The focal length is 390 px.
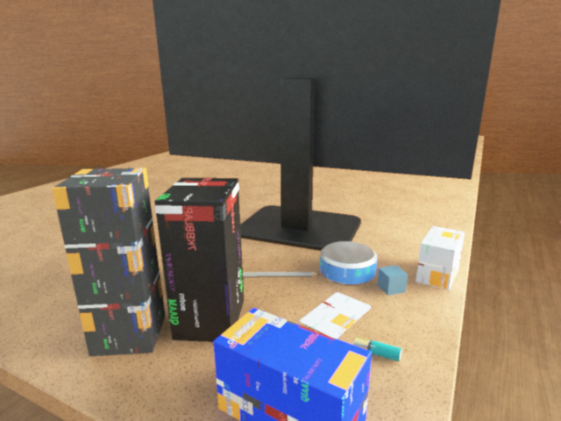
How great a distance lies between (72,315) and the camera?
504mm

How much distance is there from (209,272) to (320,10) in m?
0.457

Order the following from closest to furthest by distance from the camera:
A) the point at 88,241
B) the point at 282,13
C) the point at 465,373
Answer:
the point at 88,241, the point at 282,13, the point at 465,373

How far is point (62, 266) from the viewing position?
631 mm

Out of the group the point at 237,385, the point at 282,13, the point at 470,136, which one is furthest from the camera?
the point at 282,13

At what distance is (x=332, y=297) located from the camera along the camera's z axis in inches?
21.07

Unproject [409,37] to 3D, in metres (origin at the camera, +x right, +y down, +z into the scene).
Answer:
(0.195, -0.261, 0.588)

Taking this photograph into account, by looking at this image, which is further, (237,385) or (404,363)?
(404,363)

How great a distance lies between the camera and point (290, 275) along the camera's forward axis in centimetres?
58.7

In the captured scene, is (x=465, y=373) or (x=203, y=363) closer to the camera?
(x=203, y=363)

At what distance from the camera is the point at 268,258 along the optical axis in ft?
2.131

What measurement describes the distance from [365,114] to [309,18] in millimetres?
179

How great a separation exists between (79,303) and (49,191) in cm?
73.9

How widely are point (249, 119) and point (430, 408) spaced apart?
0.546m

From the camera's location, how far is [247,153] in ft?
2.472

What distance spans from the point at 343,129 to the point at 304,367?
45.8 cm

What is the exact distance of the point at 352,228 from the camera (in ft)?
2.427

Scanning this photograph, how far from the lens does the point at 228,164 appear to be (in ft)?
4.206

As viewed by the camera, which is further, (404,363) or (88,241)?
(404,363)

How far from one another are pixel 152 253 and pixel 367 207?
0.552m

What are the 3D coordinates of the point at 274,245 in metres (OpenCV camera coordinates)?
(-0.010, 0.062, 0.697)

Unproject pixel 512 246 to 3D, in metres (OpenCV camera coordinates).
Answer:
(1.259, 0.198, 2.114)

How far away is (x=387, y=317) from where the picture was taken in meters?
0.493
